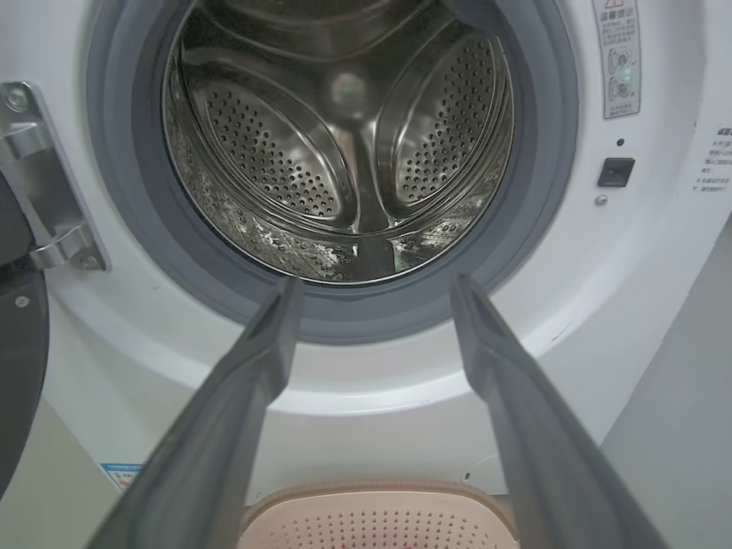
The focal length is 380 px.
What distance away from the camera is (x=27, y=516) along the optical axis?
0.537 meters

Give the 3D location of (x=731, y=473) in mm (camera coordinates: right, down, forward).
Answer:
(577, 317, 542)

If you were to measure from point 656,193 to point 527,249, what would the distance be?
102 millimetres

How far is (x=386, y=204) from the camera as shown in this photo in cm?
71.6

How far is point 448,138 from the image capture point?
648 mm

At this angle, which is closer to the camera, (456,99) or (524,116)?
(524,116)

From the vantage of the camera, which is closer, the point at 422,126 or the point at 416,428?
the point at 416,428

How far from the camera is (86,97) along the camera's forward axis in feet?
0.800

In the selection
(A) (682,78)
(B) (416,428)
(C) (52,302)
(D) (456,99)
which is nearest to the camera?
(A) (682,78)

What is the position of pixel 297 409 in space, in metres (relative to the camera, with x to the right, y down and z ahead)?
(-0.071, 0.140, 0.395)

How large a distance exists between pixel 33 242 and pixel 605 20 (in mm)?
413

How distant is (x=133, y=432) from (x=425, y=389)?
31.9 cm

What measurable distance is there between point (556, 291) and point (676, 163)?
0.135 meters

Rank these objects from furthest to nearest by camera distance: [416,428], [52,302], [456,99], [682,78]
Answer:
[456,99], [416,428], [52,302], [682,78]

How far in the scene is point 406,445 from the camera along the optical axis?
17.00 inches

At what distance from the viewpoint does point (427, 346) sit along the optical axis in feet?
1.218

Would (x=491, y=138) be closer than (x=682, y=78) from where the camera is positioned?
No

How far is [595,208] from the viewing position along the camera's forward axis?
286 millimetres

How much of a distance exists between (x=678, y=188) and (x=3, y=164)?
18.06 inches

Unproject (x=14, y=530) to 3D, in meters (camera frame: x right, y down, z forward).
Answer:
(-0.498, 0.362, 0.523)

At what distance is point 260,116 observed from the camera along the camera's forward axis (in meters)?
0.630

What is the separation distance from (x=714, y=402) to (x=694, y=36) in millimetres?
736

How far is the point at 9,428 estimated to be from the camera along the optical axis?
272 millimetres
